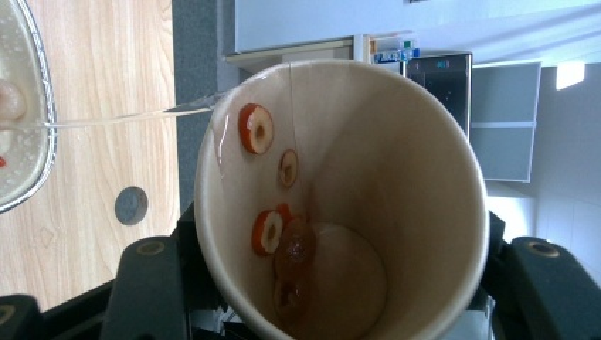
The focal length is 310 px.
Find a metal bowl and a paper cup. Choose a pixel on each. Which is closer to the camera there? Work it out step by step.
Metal bowl: at (38, 106), depth ~ 18.0 cm
Paper cup: at (396, 176), depth ~ 12.1 cm
Comparison: 12.1 < 18.0
Closer to the camera: paper cup
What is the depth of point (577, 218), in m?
2.265
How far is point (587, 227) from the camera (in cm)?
223.0
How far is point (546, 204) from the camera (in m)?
2.394
